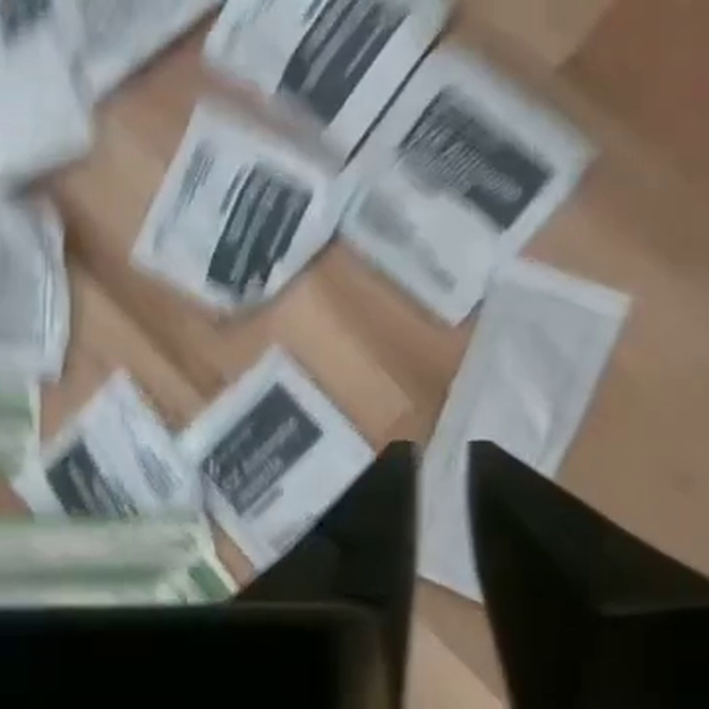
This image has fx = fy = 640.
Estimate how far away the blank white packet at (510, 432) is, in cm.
16.7
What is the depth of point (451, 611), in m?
0.175
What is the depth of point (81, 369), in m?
0.198
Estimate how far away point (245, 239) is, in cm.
18.1
